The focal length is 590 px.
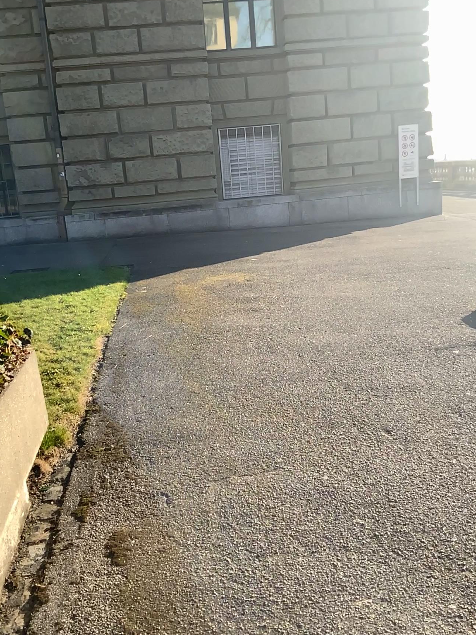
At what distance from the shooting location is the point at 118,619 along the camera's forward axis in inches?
78.8

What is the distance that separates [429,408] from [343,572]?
138 centimetres

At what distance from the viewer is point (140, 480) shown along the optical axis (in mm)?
2799

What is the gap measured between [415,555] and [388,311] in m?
3.02

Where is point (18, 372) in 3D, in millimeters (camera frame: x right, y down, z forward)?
(-960, 241, 2578)

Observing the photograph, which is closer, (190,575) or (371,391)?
(190,575)

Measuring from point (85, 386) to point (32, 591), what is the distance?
5.92ft

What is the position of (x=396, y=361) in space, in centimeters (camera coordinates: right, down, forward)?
(105, 29, 396)

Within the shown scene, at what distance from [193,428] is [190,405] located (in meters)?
0.29

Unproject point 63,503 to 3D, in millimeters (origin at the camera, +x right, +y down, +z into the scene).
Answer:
(-785, 832, 2669)

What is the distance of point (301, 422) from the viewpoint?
325 centimetres

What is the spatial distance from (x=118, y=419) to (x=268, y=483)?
3.66ft

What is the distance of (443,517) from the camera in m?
2.39

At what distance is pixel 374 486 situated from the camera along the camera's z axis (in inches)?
103

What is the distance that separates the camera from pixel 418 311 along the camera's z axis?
492cm

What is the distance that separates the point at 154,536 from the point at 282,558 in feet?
1.73

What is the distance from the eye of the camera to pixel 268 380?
3.82m

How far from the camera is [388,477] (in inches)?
105

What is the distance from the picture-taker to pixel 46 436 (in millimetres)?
3227
